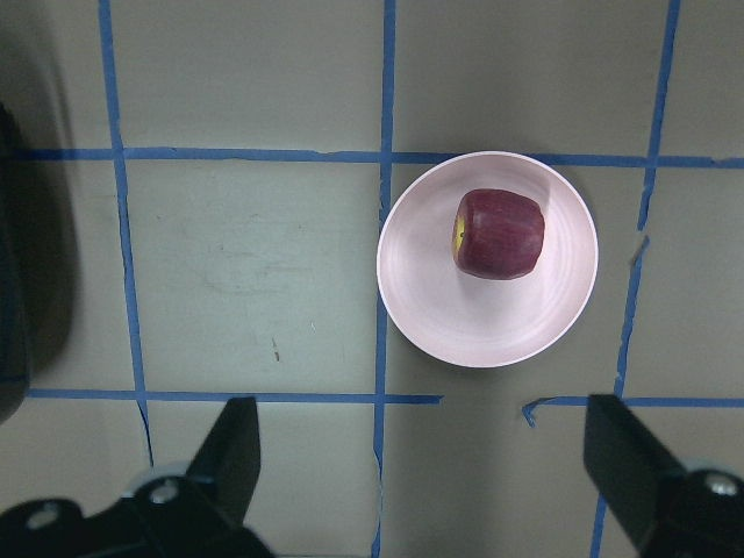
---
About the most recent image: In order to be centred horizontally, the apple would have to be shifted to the left.
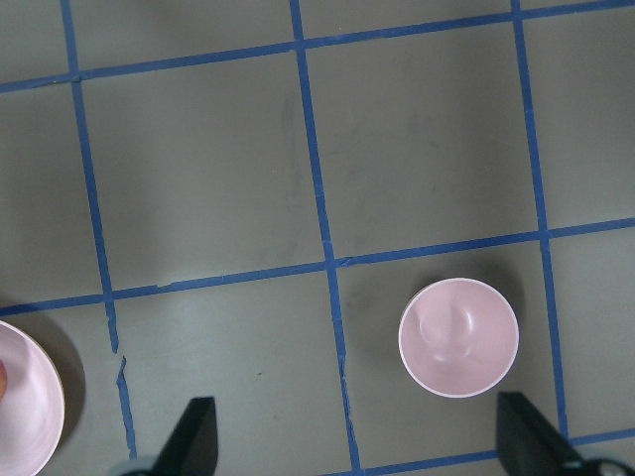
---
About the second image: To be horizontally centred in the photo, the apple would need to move right.
